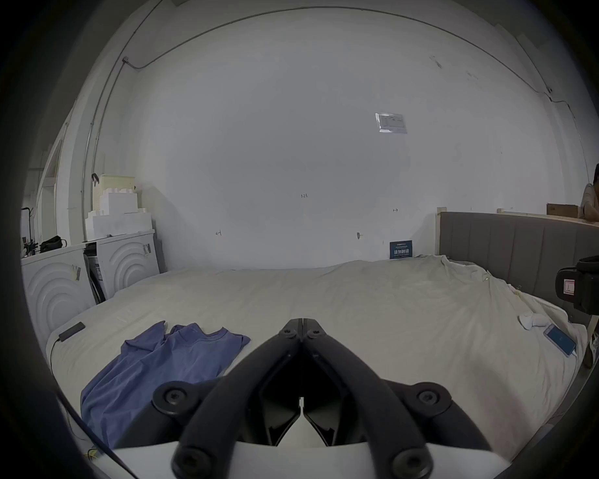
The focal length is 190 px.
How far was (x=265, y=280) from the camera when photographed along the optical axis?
3.114ft

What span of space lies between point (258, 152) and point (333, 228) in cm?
72.5

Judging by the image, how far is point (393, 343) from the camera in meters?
0.39

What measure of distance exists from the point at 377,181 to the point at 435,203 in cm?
48.8

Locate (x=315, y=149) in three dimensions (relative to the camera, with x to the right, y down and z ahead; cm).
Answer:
(10.3, -59.7, 112.3)

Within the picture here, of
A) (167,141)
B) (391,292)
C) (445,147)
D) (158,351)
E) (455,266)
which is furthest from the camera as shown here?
(167,141)

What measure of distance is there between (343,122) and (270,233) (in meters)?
0.92

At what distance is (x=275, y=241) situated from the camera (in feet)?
4.03

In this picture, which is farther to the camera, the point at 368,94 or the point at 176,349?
the point at 368,94

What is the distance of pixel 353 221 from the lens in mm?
1165

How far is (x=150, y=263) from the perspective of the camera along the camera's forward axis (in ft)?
3.71

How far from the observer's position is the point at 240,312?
61.1 cm

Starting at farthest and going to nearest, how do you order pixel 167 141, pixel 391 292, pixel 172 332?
pixel 167 141
pixel 391 292
pixel 172 332

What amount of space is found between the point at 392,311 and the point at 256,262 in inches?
37.48

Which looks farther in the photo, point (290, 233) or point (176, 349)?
point (290, 233)

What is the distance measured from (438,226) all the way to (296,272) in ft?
3.32

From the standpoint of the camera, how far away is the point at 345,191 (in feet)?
3.76

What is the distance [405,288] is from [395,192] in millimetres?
716

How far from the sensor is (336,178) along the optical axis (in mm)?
1138

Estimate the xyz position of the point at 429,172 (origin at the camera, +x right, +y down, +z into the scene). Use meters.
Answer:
(0.931, -0.484, 1.058)

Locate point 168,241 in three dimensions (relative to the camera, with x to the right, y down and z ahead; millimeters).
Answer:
(-1116, 17, 1324)

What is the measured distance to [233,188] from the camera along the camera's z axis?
3.972 feet
